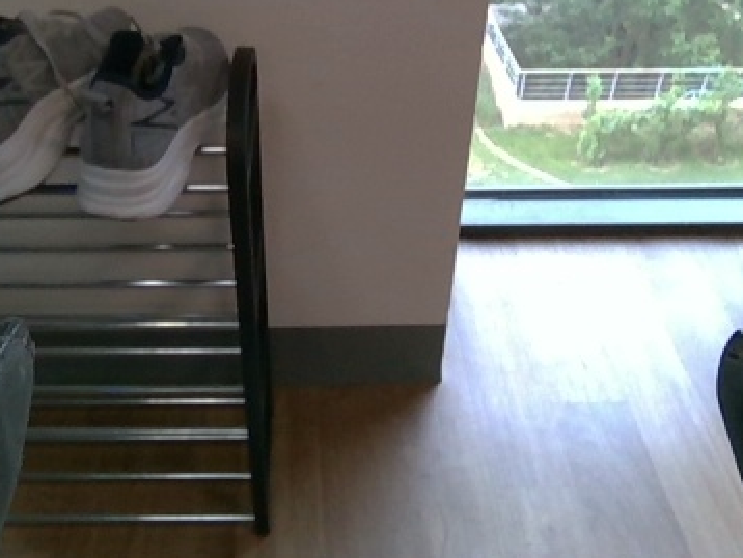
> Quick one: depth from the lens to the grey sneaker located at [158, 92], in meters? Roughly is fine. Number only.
0.61
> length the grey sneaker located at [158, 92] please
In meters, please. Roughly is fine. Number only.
0.14
